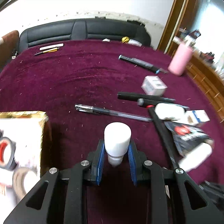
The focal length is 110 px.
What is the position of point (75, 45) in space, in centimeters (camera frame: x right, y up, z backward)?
(-16.9, 30.4, -39.0)

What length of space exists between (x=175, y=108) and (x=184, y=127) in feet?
0.157

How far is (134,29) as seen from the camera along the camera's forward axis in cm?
106.8

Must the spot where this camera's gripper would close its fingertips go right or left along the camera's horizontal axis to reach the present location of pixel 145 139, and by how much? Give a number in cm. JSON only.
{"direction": "right", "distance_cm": 5.4}

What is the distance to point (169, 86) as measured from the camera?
29.2cm

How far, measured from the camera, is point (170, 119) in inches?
7.35

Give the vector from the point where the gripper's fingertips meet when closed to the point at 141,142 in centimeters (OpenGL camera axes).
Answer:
(4.5, -1.1, -3.6)

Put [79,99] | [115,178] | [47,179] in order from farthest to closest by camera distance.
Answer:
[79,99]
[115,178]
[47,179]

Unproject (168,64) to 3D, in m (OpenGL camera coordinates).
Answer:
(0.267, 0.227, -0.415)

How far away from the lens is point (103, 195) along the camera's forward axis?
0.108 meters

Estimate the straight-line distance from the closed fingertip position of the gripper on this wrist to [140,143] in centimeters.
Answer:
5.6

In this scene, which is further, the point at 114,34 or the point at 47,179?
the point at 114,34

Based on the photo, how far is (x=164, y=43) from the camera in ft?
3.832

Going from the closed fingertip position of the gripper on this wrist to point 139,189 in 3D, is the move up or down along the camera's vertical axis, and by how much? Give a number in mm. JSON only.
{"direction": "down", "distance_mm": 70}

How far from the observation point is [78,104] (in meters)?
0.192

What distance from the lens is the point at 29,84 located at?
0.210 metres

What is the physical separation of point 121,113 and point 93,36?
1.256m

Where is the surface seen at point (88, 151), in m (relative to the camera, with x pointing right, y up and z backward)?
(-0.035, -0.058, -0.144)

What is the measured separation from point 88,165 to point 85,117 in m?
0.115

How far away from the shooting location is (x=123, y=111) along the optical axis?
200 millimetres

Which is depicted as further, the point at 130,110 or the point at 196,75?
the point at 196,75

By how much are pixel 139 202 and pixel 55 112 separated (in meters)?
0.201

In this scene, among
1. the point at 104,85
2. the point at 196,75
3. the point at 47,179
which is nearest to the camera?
the point at 47,179

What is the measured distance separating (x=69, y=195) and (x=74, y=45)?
1.670ft

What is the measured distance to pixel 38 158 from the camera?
0.089 metres

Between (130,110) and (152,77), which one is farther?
(152,77)

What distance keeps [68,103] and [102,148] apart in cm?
13.2
